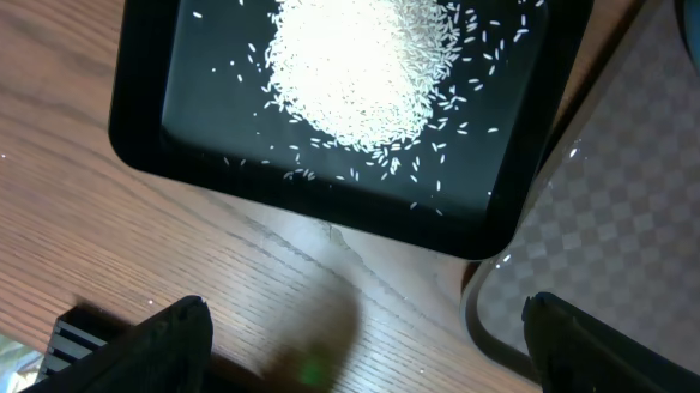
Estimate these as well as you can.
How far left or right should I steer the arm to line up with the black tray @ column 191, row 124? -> left by 12.7 centimeters
